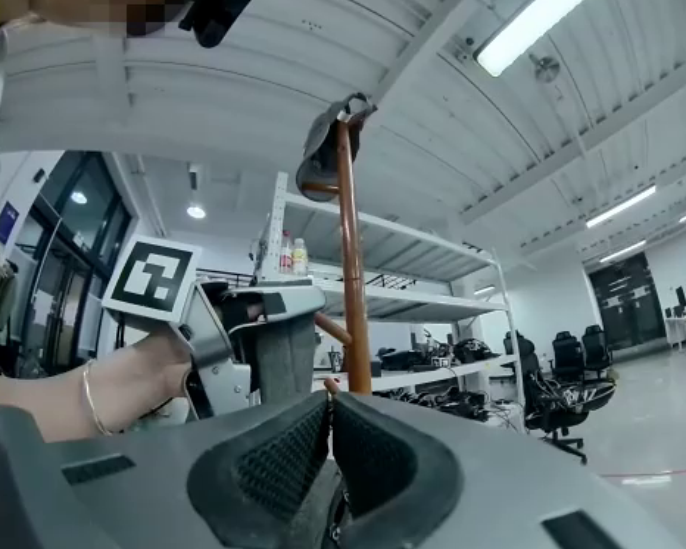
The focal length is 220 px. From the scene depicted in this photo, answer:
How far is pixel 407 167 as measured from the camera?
6.944 feet

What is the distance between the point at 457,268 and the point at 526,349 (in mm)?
1229

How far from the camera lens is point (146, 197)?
13.547 feet

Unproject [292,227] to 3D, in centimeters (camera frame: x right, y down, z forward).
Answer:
(-29.0, -27.3, 124.2)

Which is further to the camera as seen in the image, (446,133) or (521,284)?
(521,284)

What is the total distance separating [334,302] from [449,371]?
2.461 ft

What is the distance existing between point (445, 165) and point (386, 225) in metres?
1.44

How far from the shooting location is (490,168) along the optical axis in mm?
2074

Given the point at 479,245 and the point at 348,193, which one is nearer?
the point at 348,193

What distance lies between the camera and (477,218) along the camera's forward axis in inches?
104.80

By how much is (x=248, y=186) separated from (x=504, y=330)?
6.87 metres

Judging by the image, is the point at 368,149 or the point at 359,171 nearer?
the point at 368,149

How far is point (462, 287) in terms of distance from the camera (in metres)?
2.25

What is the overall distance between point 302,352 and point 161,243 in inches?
6.30

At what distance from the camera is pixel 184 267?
0.477 ft

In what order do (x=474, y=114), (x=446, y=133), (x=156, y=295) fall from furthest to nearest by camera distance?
(x=446, y=133), (x=474, y=114), (x=156, y=295)

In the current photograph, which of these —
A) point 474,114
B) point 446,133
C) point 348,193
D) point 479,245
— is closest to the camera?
point 348,193

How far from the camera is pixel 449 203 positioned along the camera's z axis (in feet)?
8.75

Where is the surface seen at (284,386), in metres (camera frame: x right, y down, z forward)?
(-0.055, 0.108, 0.195)

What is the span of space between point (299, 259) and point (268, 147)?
136.2 cm

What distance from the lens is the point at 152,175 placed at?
3.54m

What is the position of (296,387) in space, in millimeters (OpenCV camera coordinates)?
(-45, 112, 201)

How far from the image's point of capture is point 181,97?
3.914 ft
